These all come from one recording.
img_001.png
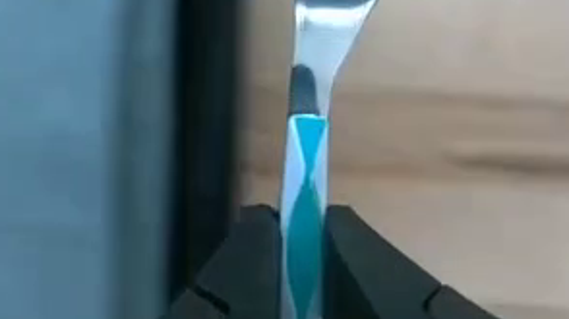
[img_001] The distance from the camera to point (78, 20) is 16.8 cm.
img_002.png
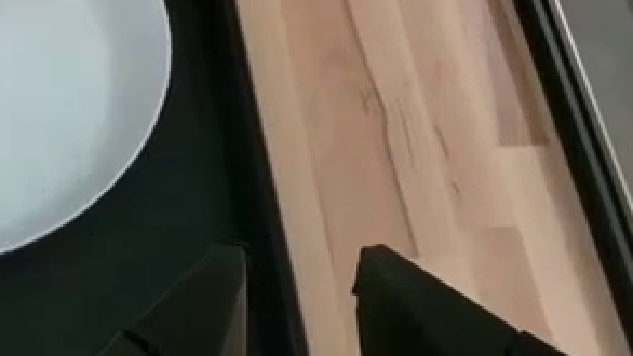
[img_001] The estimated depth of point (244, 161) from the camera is 17.8 cm.
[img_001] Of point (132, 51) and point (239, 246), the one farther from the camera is point (132, 51).
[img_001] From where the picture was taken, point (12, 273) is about 17.1 cm away.
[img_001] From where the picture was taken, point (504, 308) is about 18.9 cm away.
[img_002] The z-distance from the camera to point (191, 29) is 43.8 cm.
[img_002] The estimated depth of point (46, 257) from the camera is 36.0 cm.
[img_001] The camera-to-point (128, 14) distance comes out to 16.9 cm.
